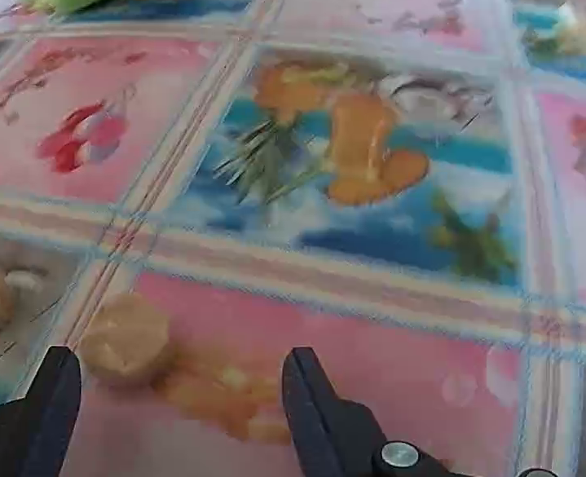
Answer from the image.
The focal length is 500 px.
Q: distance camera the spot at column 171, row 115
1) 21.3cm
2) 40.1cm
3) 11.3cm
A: 1
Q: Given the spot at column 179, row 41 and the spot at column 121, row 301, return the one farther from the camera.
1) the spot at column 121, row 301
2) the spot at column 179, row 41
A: 2
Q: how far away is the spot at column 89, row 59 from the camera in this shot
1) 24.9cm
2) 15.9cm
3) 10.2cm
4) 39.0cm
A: 1
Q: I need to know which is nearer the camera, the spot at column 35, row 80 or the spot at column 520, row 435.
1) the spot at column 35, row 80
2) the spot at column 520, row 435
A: 2
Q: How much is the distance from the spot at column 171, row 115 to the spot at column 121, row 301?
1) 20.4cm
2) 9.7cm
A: 2
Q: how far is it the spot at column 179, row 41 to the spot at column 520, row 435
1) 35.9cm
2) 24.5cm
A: 2
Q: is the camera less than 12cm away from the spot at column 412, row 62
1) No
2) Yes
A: 1
